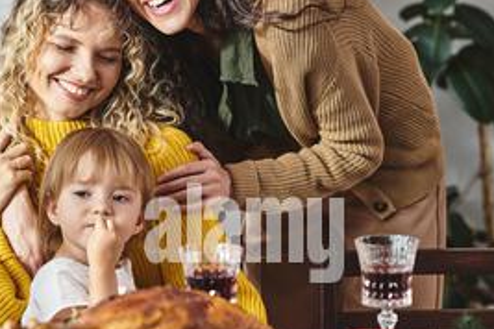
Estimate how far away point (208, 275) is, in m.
2.178
